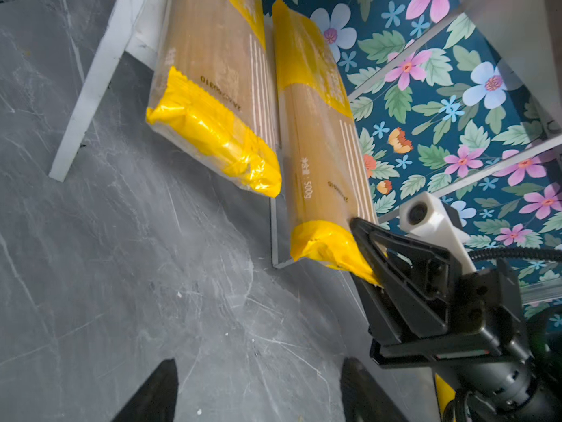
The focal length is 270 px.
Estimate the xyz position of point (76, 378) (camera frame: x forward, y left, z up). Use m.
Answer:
(0.194, 0.156, -0.119)

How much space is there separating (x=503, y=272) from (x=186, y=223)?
0.971ft

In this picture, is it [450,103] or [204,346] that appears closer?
[204,346]

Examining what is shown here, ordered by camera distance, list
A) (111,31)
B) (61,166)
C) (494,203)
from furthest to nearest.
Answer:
(494,203), (61,166), (111,31)

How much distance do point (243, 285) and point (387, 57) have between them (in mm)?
454

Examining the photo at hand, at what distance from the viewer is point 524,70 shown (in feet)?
0.813

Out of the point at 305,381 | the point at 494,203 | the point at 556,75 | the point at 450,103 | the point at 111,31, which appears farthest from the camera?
the point at 494,203

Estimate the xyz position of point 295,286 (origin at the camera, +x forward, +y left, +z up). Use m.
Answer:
(0.428, -0.021, -0.111)

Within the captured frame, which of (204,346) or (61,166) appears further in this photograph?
(204,346)

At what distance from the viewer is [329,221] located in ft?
0.566

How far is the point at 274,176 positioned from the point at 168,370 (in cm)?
11.0

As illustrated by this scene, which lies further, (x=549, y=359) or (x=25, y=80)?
(x=25, y=80)

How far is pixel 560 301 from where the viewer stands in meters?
0.768

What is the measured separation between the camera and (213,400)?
26.4 cm

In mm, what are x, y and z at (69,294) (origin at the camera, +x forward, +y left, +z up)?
(211, 174, -65)

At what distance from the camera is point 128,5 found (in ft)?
0.455

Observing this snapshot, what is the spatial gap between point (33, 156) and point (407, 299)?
1.066 ft

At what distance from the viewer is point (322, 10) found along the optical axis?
482 mm

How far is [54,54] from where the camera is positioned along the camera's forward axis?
0.287m

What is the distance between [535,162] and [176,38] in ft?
2.385

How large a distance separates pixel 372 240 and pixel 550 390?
14.7 centimetres

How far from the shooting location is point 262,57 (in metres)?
0.214

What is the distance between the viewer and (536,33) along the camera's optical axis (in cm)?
18.7
